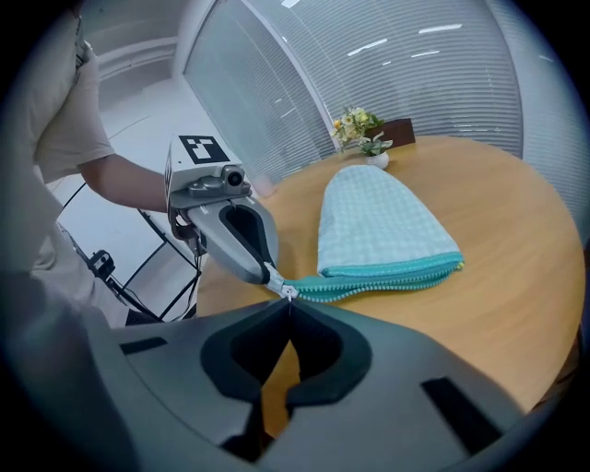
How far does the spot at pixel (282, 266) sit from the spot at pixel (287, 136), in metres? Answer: 1.049 metres.
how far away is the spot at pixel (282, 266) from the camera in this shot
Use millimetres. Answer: 215 millimetres.
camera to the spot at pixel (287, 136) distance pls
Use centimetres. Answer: 92.3 centimetres.
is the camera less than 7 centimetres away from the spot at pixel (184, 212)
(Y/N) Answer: N.
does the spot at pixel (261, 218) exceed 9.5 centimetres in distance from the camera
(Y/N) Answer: Y.
